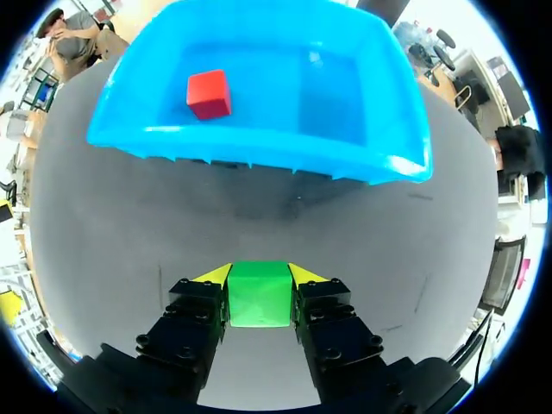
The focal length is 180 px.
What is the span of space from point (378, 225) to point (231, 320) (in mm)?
144

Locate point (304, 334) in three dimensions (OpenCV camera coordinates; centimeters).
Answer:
(1.7, 5.7, 6.2)

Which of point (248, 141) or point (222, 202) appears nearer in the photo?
point (248, 141)

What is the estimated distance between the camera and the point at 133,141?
0.265 feet

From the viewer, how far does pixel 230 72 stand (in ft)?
0.481

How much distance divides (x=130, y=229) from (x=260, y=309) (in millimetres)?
151

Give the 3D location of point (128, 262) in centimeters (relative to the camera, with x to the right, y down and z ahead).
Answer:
(-14.4, 6.5, 14.4)

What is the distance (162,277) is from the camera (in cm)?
14.4

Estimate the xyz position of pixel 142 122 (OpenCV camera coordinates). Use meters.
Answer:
(-0.113, -0.072, 0.128)

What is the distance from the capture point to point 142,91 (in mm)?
112

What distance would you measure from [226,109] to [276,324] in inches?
6.19

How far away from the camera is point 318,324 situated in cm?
5.9

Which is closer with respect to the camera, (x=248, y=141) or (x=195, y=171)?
(x=248, y=141)

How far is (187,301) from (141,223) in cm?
11.9

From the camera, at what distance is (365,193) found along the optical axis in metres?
0.147

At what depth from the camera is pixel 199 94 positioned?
0.116m

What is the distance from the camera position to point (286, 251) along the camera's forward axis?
0.475 feet

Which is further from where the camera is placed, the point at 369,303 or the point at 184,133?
the point at 369,303

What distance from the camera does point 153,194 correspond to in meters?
0.148

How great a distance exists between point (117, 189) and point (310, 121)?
0.681ft

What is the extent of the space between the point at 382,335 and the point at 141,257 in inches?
11.20
